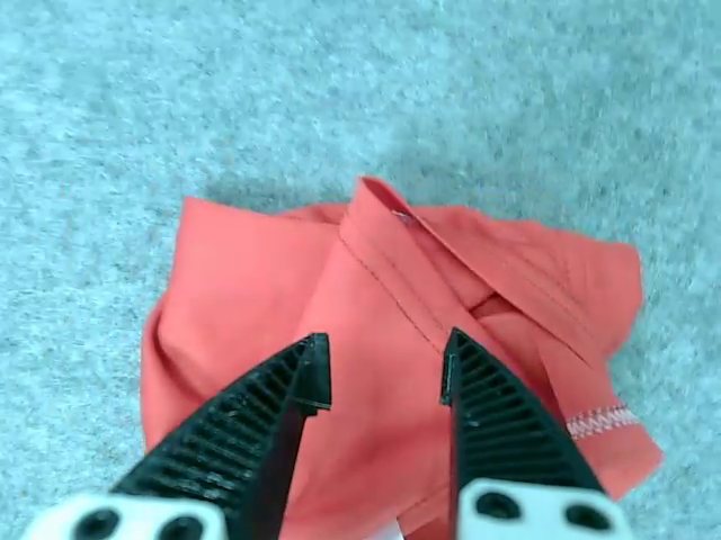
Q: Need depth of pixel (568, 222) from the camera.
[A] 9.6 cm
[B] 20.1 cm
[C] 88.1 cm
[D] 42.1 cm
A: [B] 20.1 cm
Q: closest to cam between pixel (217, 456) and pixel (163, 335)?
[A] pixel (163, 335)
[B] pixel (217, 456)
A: [B] pixel (217, 456)
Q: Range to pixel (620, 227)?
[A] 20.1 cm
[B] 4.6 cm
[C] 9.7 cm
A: [A] 20.1 cm
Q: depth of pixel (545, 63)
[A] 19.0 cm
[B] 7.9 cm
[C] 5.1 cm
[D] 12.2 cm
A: [A] 19.0 cm
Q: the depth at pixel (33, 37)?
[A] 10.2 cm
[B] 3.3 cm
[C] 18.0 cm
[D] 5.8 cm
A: [C] 18.0 cm
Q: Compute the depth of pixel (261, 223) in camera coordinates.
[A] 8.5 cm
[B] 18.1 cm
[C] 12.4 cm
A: [B] 18.1 cm
